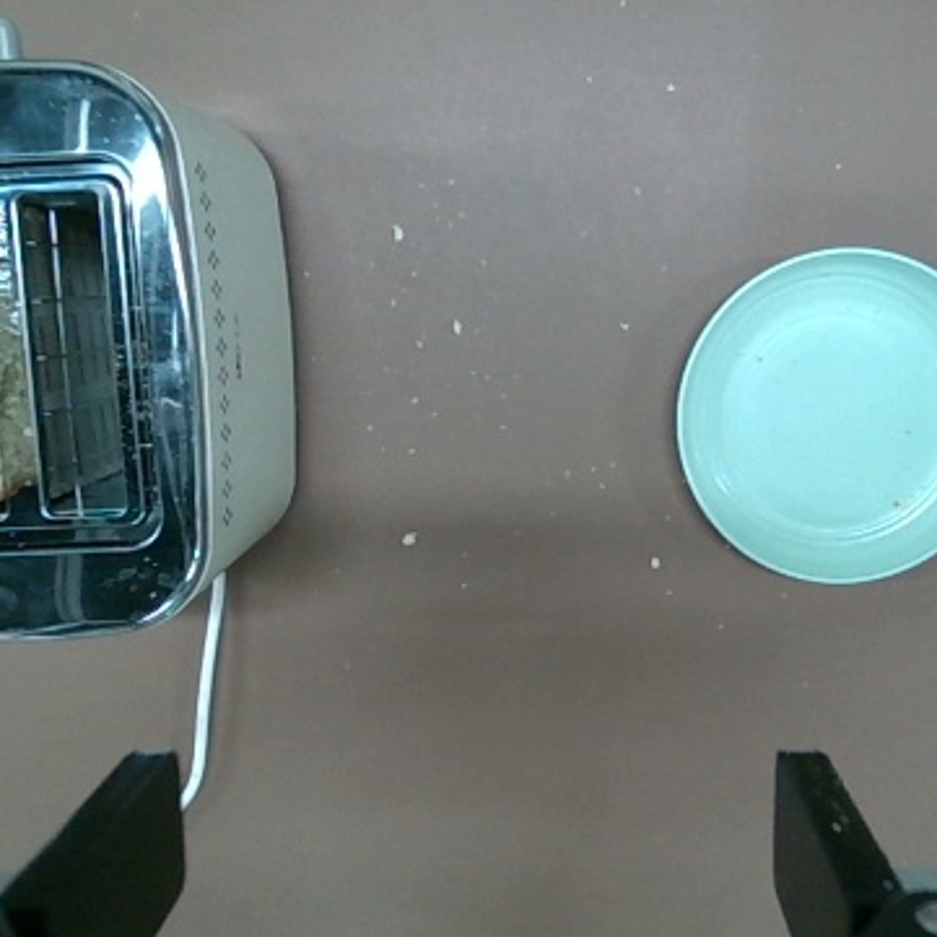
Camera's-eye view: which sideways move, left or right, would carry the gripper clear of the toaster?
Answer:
Right.
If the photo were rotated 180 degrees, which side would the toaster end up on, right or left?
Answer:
Right.
